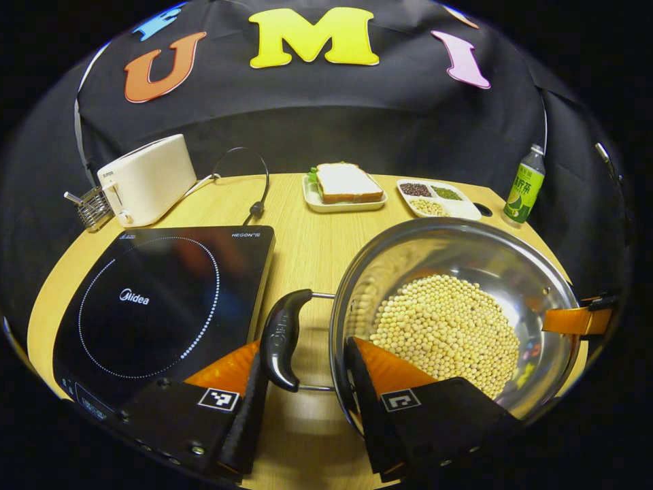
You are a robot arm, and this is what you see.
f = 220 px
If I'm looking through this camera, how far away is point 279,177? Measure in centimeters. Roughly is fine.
46 cm
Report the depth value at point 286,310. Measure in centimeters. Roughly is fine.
13 cm
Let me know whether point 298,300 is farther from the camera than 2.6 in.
yes
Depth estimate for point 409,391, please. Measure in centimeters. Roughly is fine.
7 cm
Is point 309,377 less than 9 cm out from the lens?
no
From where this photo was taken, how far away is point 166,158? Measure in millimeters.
310 mm
